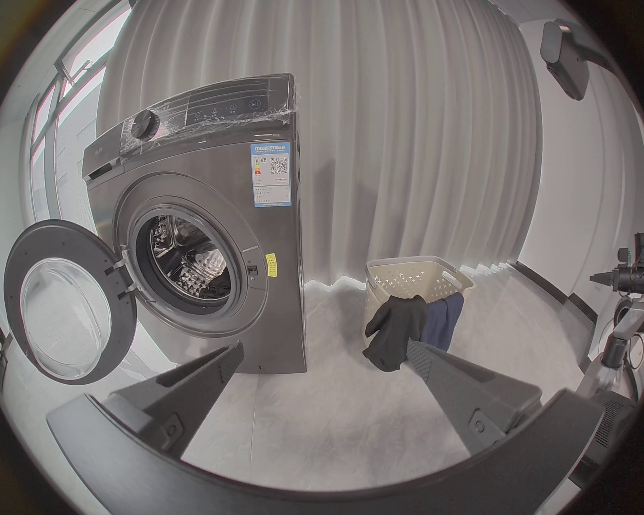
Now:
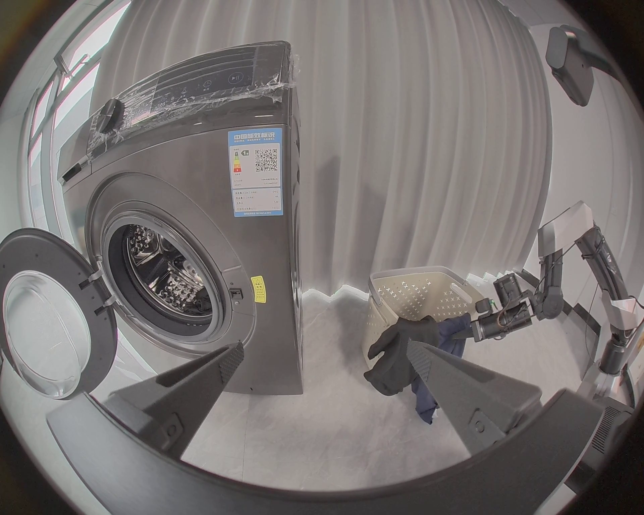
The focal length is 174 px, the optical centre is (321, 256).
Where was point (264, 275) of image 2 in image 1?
[276, 253]
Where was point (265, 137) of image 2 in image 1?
[278, 149]
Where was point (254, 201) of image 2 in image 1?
[270, 195]
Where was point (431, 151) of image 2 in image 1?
[419, 151]
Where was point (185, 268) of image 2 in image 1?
[197, 261]
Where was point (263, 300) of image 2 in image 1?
[274, 274]
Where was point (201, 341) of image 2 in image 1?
[217, 319]
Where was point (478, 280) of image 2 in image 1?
[472, 271]
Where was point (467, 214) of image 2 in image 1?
[456, 207]
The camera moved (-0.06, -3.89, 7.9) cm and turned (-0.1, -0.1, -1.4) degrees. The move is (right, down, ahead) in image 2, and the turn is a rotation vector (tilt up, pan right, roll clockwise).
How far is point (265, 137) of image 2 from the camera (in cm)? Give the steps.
In image 1: (278, 149)
Lens distortion: too large to triangulate
Depth by eye: about 17.5 cm
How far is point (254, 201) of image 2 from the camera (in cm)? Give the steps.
In image 1: (270, 195)
Lens distortion: small
Corrected for the turn = (270, 195) rotated by (0.1, 0.1, 1.4) degrees = (272, 193)
Shift in x = 272 - 254 = 18 px
Pixels from centre = 272 - 321 = -49 px
Depth = (focal length * move right - pixels from centre * move ahead) / shift = (174 * (-0.06) - (-49) * 7.9) / 18 = (-10.44 - (-387.1)) / 18 = 376.66 / 18 = 20.9 cm
